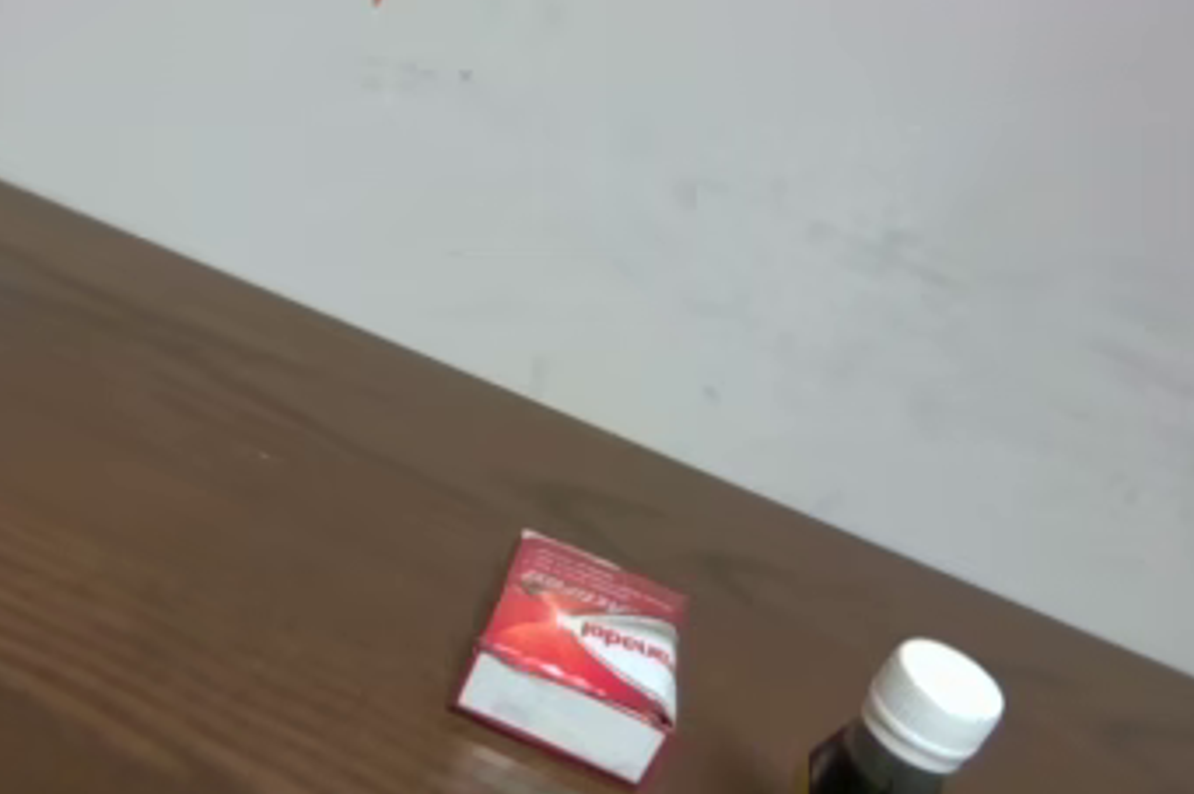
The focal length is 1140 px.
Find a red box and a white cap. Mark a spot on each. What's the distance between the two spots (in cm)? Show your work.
Red box: pixel (568, 676), depth ≈ 36.6 cm
White cap: pixel (936, 694), depth ≈ 27.7 cm
Difference in the image plane ≈ 8.3 cm
Depth difference = 36.6 - 27.7 = 8.9 cm
Straight-line distance = √(difference in the image plane² + depth difference²) = √(8.3² + 8.9²) = 12.2 cm
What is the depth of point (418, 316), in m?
0.604
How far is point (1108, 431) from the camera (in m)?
0.551
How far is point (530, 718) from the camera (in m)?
0.375
